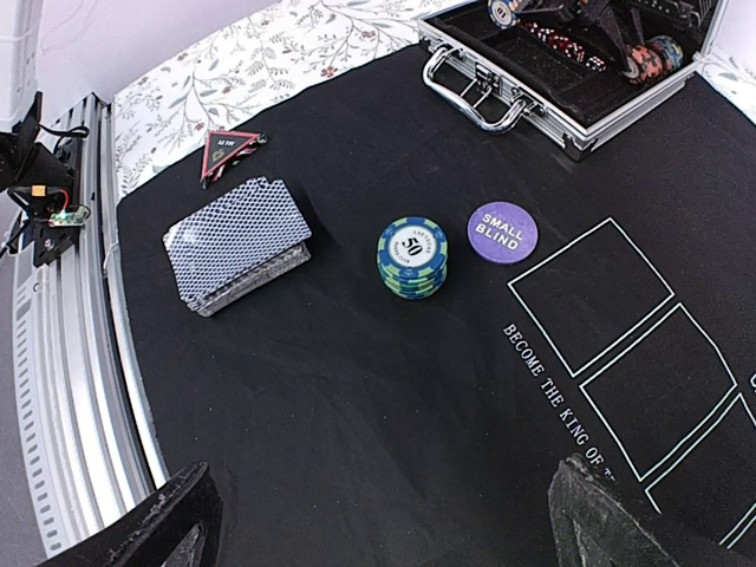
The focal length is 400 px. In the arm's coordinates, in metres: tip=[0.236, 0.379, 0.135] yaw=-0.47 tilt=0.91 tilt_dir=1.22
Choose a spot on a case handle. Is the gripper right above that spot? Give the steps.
Case handle: at (521, 106)
Where the gripper would land: (419, 474)
Error right in the image ≈ 0.096 m
Error up in the image ≈ 0.242 m
Image right, in the arm's axes = (cos(yaw), sin(yaw)) = (cos(-0.47), sin(-0.47)) = (0.892, -0.453)
Image up, in the arm's axes = (-sin(yaw), cos(yaw)) = (0.453, 0.892)
Move = error right · image right + error up · image up = 0.096 · (0.892, -0.453) + 0.242 · (0.453, 0.892) = (0.195, 0.172) m
Goal = tip + move = (0.236, 0.379) + (0.195, 0.172) = (0.431, 0.551) m
Length of the move = √(0.195² + 0.172²) = 0.260 m
Lined up (within 0.02 m)? 0.260 ≥ 0.02, so no
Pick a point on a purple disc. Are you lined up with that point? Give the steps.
Purple disc: at (502, 233)
Where the gripper would land: (419, 474)
Error right in the image ≈ 0.063 m
Error up in the image ≈ 0.144 m
Image right, in the arm's axes = (cos(yaw), sin(yaw)) = (cos(-0.47), sin(-0.47)) = (0.892, -0.453)
Image up, in the arm's axes = (-sin(yaw), cos(yaw)) = (0.453, 0.892)
Move = error right · image right + error up · image up = 0.063 · (0.892, -0.453) + 0.144 · (0.453, 0.892) = (0.121, 0.100) m
Goal = tip + move = (0.236, 0.379) + (0.121, 0.100) = (0.357, 0.479) m
Length of the move = √(0.121² + 0.100²) = 0.157 m
Lined up (within 0.02 m)? 0.157 ≥ 0.02, so no
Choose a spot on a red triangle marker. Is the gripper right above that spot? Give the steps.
Red triangle marker: at (225, 147)
Where the gripper would land: (419, 474)
Error right in the image ≈ -0.151 m
Error up in the image ≈ 0.256 m
Image right, in the arm's axes = (cos(yaw), sin(yaw)) = (cos(-0.47), sin(-0.47)) = (0.892, -0.453)
Image up, in the arm's axes = (-sin(yaw), cos(yaw)) = (0.453, 0.892)
Move = error right · image right + error up · image up = -0.151 · (0.892, -0.453) + 0.256 · (0.453, 0.892) = (-0.019, 0.297) m
Goal = tip + move = (0.236, 0.379) + (-0.019, 0.297) = (0.217, 0.676) m
Length of the move = √((-0.019)² + 0.297²) = 0.298 m
Lined up (within 0.02 m)? 0.298 ≥ 0.02, so no
